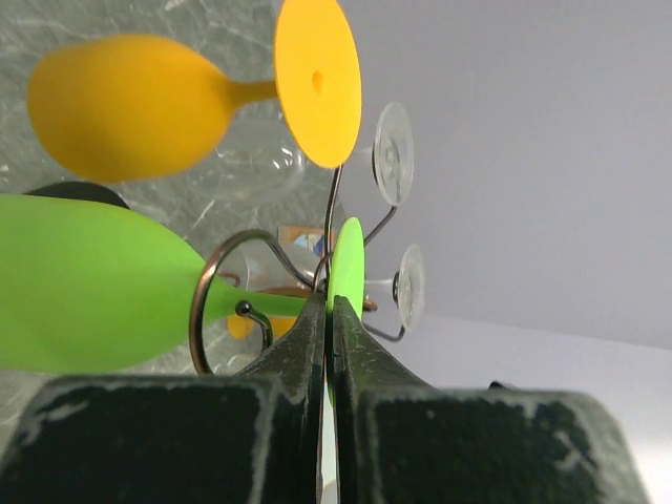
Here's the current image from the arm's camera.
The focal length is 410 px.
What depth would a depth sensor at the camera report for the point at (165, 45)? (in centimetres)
~22.0 cm
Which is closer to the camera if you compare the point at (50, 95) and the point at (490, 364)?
the point at (50, 95)
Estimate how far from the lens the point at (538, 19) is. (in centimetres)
~54.5 cm
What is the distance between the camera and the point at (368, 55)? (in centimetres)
~67.4 cm
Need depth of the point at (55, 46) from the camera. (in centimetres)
~38.7 cm
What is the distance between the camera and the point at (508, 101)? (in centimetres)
~64.0 cm
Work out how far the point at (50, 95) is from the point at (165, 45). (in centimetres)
~7.4 cm
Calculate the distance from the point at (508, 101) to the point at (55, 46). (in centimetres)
~59.6 cm
